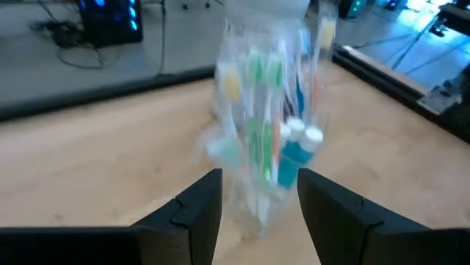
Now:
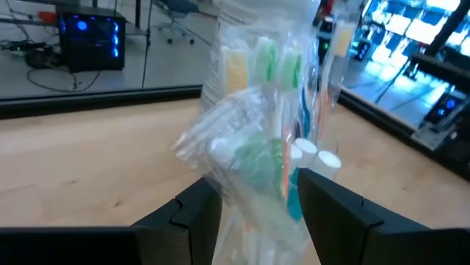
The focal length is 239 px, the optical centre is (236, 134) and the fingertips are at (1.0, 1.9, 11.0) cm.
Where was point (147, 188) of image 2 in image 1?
[178, 159]
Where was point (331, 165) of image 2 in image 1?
[315, 139]
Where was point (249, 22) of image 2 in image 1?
[244, 27]
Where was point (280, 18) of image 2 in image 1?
[269, 21]
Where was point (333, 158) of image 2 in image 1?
[318, 134]
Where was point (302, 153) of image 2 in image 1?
[290, 131]
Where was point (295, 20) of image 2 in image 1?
[282, 22]
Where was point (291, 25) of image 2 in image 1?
[279, 26]
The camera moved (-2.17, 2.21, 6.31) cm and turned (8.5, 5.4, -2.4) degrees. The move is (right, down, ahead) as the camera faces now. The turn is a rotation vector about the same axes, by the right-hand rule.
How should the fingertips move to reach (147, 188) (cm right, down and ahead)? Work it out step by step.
Same point in image 1: (178, 159)
Lens distortion: small
With the camera's turn undone = (178, 159) rotated by (-8.5, -5.4, 2.4) degrees = (150, 194)
Shift in y = 194 - 188 = 6 px, too small to triangulate
Depth ≈ 25.3 cm
Right of the camera = (x - centre x) * depth / focal length = (147 - 236) * 25.3 / 239 = -9.4 cm
Down from the camera = (y - centre y) * depth / focal length = (188 - 134) * 25.3 / 239 = 5.7 cm
Offset = (right, down, depth) - fingertips = (-9.4, 5.7, 25.3) - (1.0, 1.9, 11.0) = (-10.4, 3.8, 14.3) cm
Would closing now pinch that exact spot? no
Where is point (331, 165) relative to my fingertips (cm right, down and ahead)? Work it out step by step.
Same point in image 1: (315, 139)
Lens distortion: small
With the camera's turn undone = (315, 139) rotated by (-8.5, -5.4, 2.4) degrees = (291, 177)
Shift in x = 291 - 331 = -40 px
Pixels from centre = 291 - 236 = 55 px
Depth = (focal length * move right - pixels from centre * move ahead) / shift = (239 * (-2.17) - 55 * 6.31) / (-40) = (-518.63 - 347.05) / (-40) = -865.68 / (-40) = 21.6 cm
Right of the camera = (x - centre x) * depth / focal length = (331 - 236) * 21.6 / 239 = 8.6 cm
Down from the camera = (y - centre y) * depth / focal length = (165 - 134) * 21.6 / 239 = 2.8 cm
Offset = (right, down, depth) - fingertips = (8.6, 2.8, 21.6) - (1.0, 1.9, 11.0) = (7.6, 0.9, 10.6) cm
Would closing now pinch that exact spot? no
